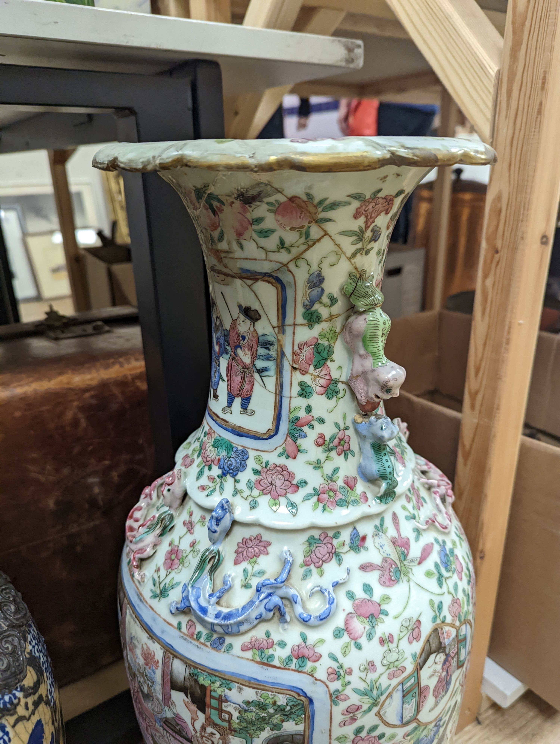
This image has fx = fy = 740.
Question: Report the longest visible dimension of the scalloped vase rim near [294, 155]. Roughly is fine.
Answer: roughly 240 millimeters

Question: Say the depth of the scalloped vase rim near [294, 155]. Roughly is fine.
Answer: roughly 439 millimeters

